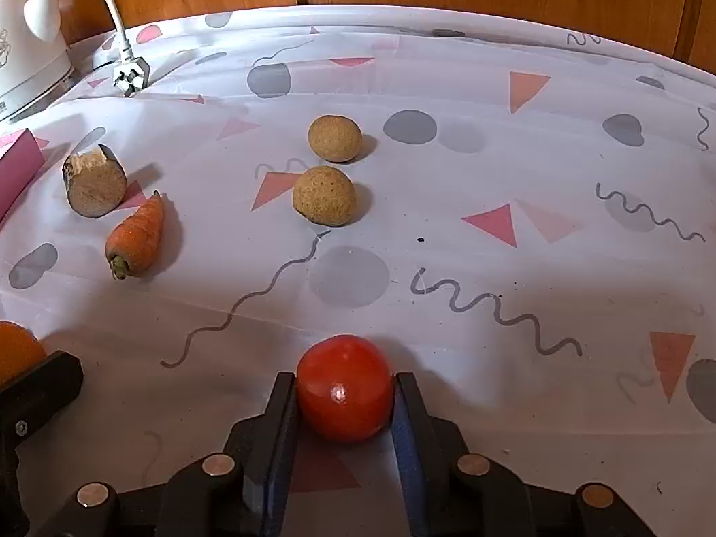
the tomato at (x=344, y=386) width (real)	1.0 inches
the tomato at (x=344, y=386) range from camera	4.3 inches
